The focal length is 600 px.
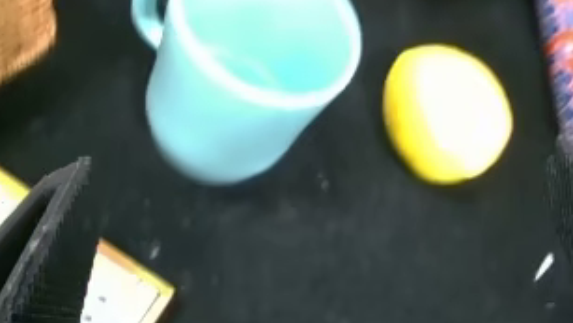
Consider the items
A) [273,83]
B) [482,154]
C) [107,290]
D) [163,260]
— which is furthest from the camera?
[482,154]

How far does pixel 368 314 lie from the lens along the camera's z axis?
0.303 metres

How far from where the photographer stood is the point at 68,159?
28.4 cm

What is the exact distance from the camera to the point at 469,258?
13.43 inches

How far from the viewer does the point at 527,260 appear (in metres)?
0.355

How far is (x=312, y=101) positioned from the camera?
233 mm

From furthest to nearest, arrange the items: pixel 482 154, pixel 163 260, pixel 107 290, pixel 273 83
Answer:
1. pixel 482 154
2. pixel 273 83
3. pixel 163 260
4. pixel 107 290

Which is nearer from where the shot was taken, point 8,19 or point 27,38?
point 8,19

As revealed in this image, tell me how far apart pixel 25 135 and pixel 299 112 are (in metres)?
0.136

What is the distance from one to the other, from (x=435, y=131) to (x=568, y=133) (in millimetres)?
131

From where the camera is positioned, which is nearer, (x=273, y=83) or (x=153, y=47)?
(x=273, y=83)

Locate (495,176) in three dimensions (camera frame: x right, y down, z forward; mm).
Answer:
(130, 10, 377)

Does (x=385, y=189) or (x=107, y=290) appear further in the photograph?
(x=385, y=189)

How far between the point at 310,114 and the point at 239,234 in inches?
3.31

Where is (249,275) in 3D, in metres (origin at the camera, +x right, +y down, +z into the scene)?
(-0.018, 0.056, 0.291)

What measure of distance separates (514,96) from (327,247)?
0.626 feet

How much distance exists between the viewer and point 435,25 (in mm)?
418

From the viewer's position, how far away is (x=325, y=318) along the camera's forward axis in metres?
0.294

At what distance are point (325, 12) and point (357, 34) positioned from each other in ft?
0.066

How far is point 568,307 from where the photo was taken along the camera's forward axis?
350mm

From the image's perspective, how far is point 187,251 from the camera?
0.286m

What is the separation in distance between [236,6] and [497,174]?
0.200 metres

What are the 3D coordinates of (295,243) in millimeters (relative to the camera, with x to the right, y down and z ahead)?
(5, 42, 307)
